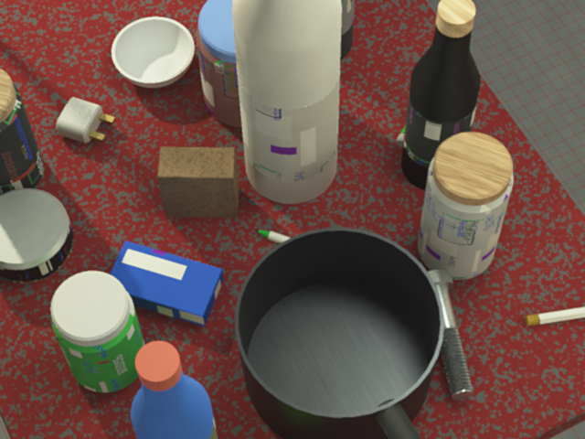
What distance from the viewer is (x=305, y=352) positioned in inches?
42.68

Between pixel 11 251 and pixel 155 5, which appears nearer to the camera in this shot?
pixel 11 251

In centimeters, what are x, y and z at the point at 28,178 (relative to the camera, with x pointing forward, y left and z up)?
(115.4, 24.7, 3.8)

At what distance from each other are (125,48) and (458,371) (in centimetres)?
47.2

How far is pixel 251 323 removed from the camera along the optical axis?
1.076m

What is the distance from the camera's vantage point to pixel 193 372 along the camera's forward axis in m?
1.080

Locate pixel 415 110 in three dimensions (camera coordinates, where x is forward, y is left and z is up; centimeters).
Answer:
(107.7, -10.7, 9.5)

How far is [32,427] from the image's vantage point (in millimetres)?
1057

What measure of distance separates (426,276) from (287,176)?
17.8 cm

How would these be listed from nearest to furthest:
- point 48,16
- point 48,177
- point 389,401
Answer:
point 389,401
point 48,177
point 48,16

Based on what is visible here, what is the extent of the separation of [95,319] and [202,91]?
1.078 feet

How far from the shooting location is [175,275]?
110.5 centimetres

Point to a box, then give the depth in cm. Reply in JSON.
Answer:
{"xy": [167, 283], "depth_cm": 110.1}

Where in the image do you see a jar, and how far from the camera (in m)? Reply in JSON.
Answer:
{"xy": [464, 204], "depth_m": 1.007}

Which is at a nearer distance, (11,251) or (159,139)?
(11,251)

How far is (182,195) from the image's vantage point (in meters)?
1.124

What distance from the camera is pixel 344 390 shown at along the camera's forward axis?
106.6 cm

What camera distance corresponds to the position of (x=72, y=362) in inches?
40.40

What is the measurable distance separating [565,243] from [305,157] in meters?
0.256
